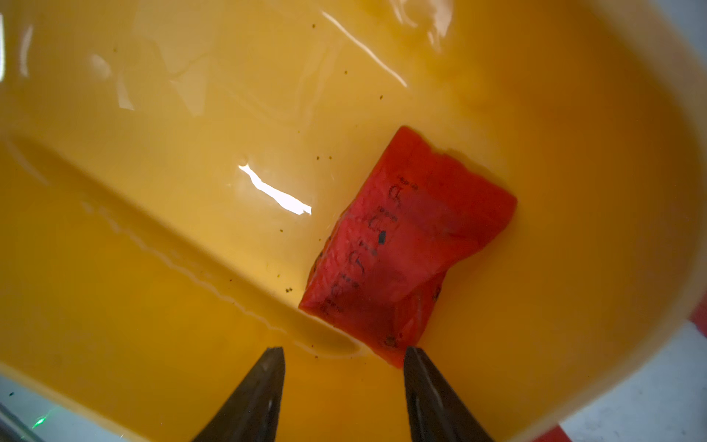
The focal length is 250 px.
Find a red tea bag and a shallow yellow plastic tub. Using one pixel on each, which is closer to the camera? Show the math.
Red tea bag: pixel (425, 212), depth ≈ 9.2 cm
Shallow yellow plastic tub: pixel (153, 264), depth ≈ 12.6 cm
Depths: 9.2 < 12.6
Answer: red tea bag
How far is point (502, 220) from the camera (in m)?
0.092
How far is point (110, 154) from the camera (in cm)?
12.2
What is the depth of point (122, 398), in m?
0.090
